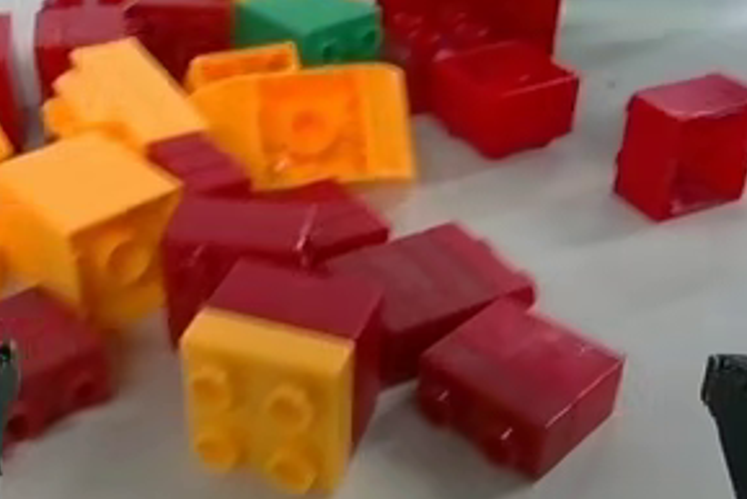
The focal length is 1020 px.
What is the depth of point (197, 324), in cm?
19.3
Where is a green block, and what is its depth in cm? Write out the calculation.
Pixel: (334, 27)
Opposite edges: (236, 24), (378, 24)
Apparent size = 378 − 236 = 142 px
Real size ≈ 4.4 cm
Distance from the camera = focal length × real size / apparent size = 1020 × 4.4 / 142 = 31.6 cm
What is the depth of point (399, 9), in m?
0.338
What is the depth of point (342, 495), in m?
0.204
